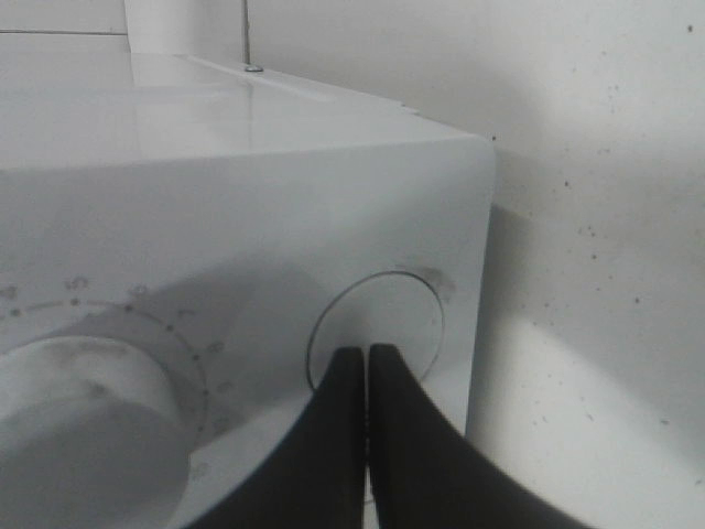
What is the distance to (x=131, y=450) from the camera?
0.289 ft

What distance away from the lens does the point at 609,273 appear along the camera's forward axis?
119 mm

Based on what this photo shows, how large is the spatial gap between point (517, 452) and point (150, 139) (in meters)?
0.121

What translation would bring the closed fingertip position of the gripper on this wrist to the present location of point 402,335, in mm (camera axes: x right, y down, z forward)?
(11, -11, 4)

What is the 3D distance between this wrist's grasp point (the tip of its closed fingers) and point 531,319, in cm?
5.2

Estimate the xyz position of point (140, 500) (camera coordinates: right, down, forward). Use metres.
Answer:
(-0.035, 0.043, 0.092)

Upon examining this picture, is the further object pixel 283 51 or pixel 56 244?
pixel 283 51

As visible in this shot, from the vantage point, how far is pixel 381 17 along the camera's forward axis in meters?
0.196

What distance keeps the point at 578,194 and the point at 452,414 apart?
0.064 metres

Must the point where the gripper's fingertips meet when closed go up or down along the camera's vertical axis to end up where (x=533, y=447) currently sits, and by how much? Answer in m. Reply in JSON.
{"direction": "down", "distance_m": 0.022}

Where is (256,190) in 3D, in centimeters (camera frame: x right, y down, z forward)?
(-1.7, -1.0, 9.9)

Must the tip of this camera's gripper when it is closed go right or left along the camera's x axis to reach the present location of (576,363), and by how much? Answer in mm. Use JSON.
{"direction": "right", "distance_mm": 52}

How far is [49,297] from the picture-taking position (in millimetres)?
89

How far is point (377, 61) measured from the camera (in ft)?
0.658

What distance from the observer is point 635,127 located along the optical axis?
11.1cm

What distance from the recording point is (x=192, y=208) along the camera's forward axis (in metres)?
0.095

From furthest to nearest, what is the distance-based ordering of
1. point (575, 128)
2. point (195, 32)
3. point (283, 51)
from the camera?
1. point (195, 32)
2. point (283, 51)
3. point (575, 128)

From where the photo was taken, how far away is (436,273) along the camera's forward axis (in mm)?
123

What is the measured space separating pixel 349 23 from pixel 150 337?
0.162m

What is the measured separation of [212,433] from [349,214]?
5.1 centimetres

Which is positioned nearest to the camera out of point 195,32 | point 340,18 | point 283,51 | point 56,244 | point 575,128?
point 56,244

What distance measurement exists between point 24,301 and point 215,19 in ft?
1.088

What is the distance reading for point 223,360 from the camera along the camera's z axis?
10.6cm

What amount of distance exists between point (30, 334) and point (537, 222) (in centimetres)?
11.0

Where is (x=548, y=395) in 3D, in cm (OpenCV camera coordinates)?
(4.9, 3.8, 13.9)

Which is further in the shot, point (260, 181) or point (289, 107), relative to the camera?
point (289, 107)

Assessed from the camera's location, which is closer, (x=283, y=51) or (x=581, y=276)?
(x=581, y=276)
